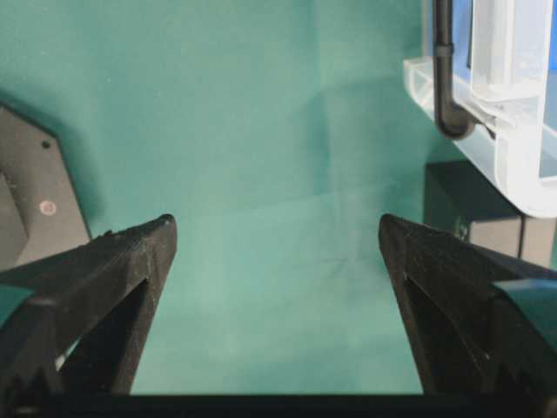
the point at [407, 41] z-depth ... 36.7 cm
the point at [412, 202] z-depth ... 42.5 cm
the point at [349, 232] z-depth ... 43.2 cm
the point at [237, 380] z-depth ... 49.6 cm
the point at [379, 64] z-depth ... 37.2 cm
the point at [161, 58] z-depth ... 35.7 cm
